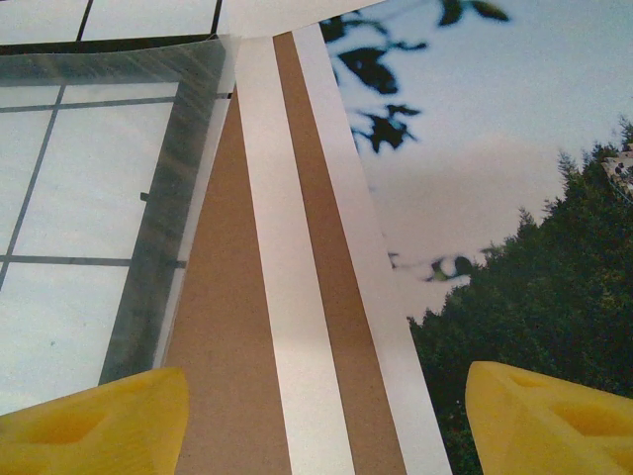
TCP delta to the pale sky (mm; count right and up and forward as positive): (102, 56, 134)
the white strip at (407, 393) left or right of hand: right
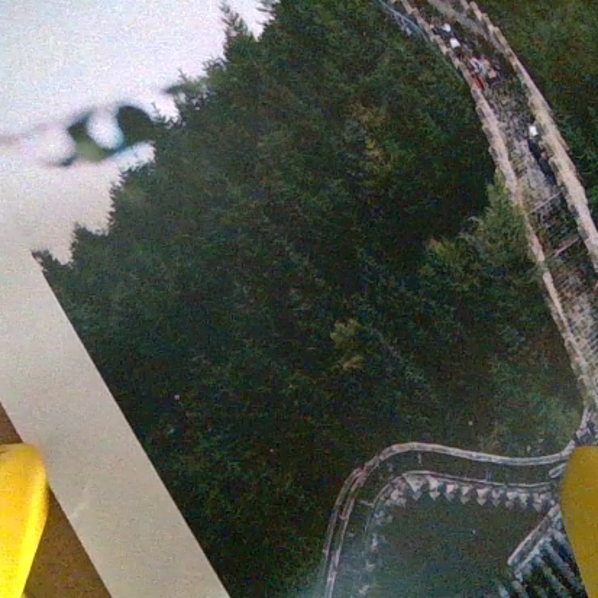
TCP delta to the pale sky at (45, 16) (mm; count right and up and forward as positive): (-52, 66, 54)
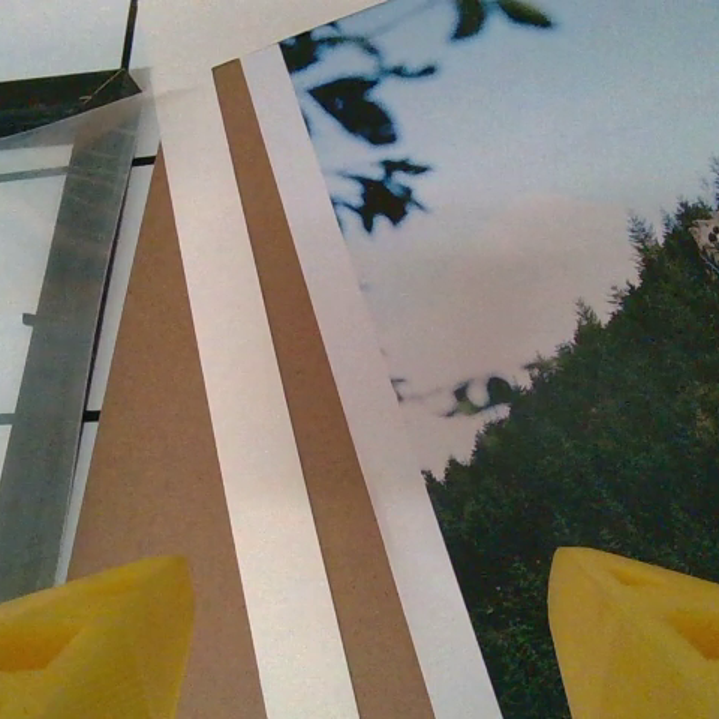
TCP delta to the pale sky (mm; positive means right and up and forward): (70, 56, 143)
